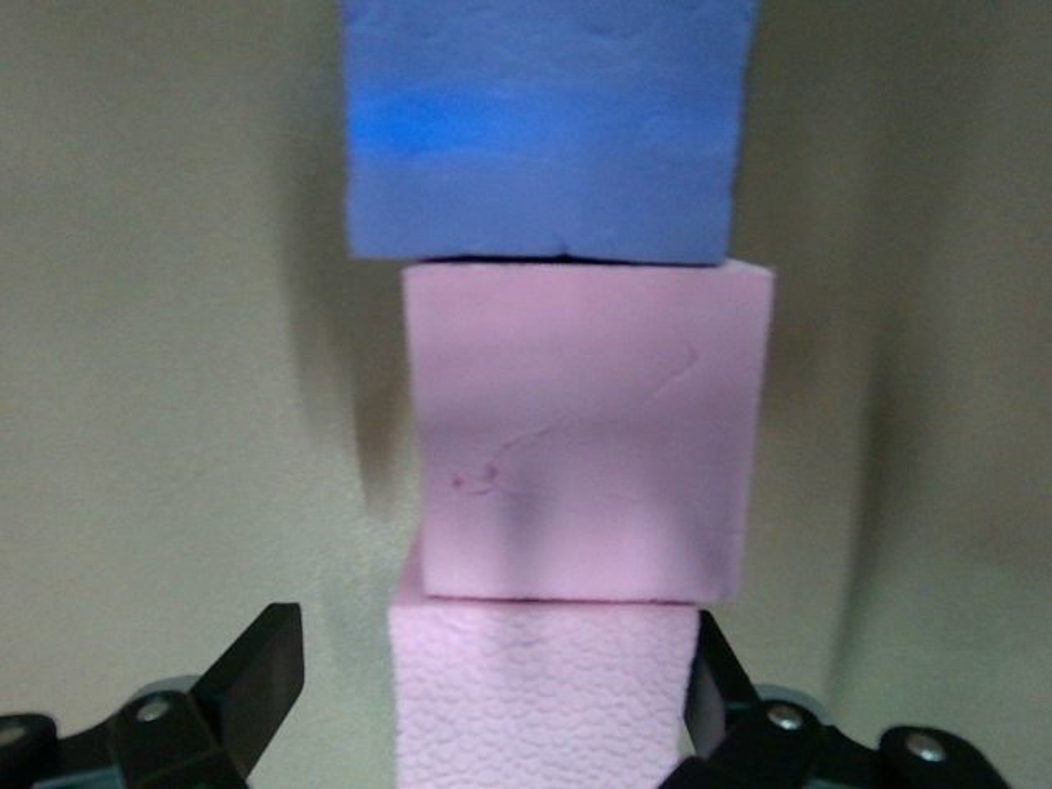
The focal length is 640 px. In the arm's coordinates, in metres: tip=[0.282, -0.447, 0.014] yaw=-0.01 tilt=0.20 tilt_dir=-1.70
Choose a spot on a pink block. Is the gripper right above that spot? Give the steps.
Pink block: at (585, 395)
Spot straight below the gripper: (491, 642)
Gap right in the image ≈ 0.021 m
Gap up in the image ≈ 0.076 m
Image right, in the arm's axes = (cos(yaw), sin(yaw)) = (cos(-0.01), sin(-0.01)) = (1.000, -0.010)
Image up, in the arm's axes = (-sin(yaw), cos(yaw)) = (0.010, 1.000)
Move = gap right × image right + gap up × image up = 0.021 × (1.000, -0.010) + 0.076 × (0.010, 1.000) = (0.022, 0.076) m
Goal = tip + move = (0.282, -0.447) + (0.022, 0.076) = (0.304, -0.371) m
Length of the move = √(0.022² + 0.076²) = 0.079 m
Lined up (within 0.02 m)? 0.079 ≥ 0.02, so no
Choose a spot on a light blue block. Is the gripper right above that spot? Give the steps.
Light blue block: at (520, 127)
Spot straight below the gripper: (491, 642)
Gap right in the image ≈ 0.012 m
Gap up in the image ≈ 0.118 m
Image right, in the arm's axes = (cos(yaw), sin(yaw)) = (cos(-0.01), sin(-0.01)) = (1.000, -0.010)
Image up, in the arm's axes = (-sin(yaw), cos(yaw)) = (0.010, 1.000)
Move = gap right × image right + gap up × image up = 0.012 × (1.000, -0.010) + 0.118 × (0.010, 1.000) = (0.013, 0.118) m
Goal = tip + move = (0.282, -0.447) + (0.013, 0.118) = (0.295, -0.329) m
Length of the move = √(0.013² + 0.118²) = 0.119 m
Lined up (within 0.02 m)? 0.119 ≥ 0.02, so no
